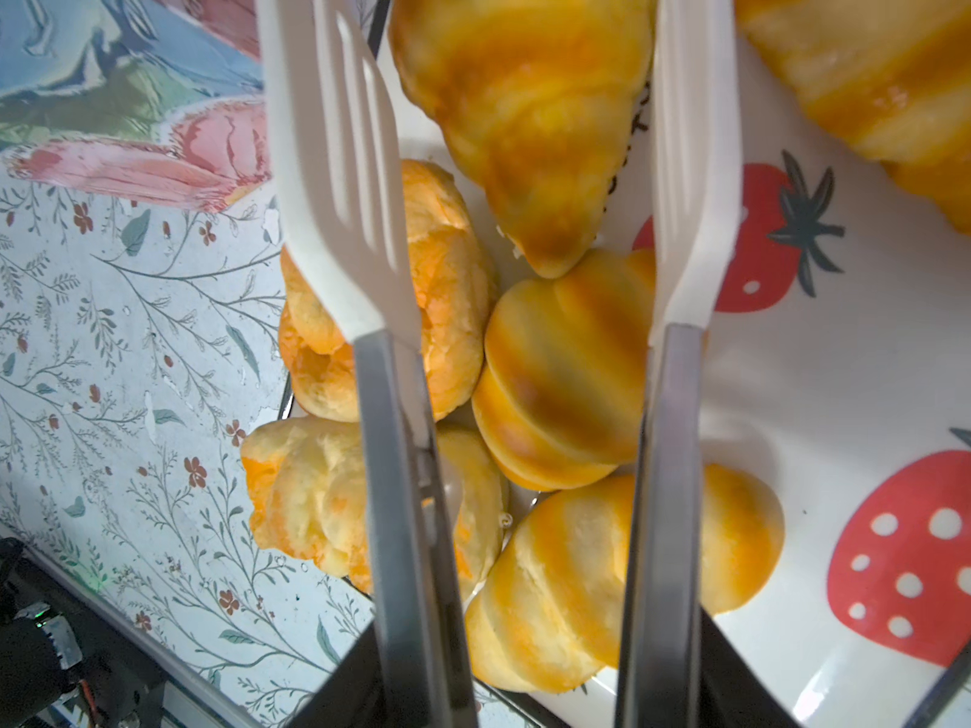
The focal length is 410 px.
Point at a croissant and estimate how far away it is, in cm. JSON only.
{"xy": [557, 403], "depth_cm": 11.5}
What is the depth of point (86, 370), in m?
0.268
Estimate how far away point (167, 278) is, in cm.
23.4
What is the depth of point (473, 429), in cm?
16.2
